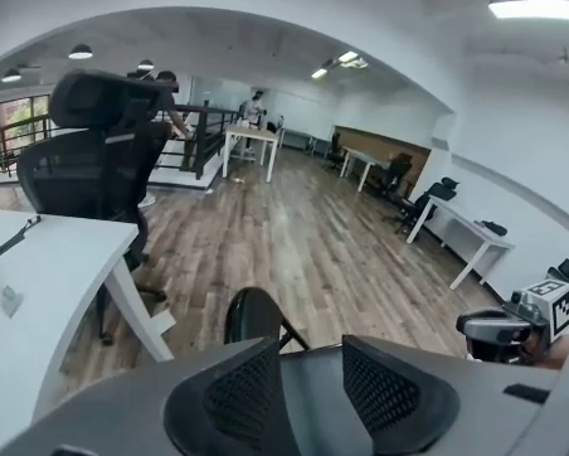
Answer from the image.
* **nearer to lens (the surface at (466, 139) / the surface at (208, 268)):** surface at (208, 268)
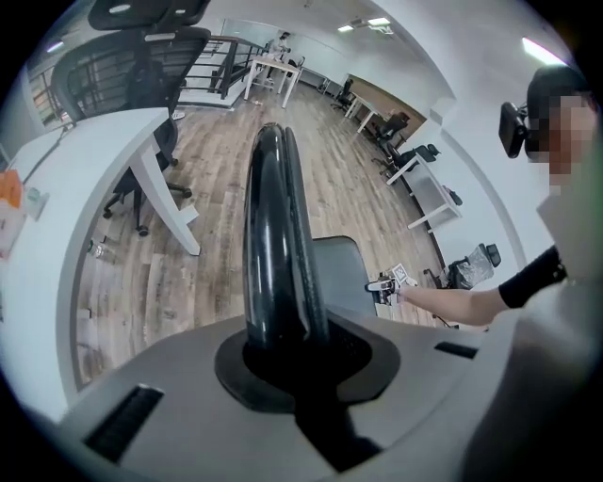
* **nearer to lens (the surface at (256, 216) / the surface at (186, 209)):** surface at (256, 216)
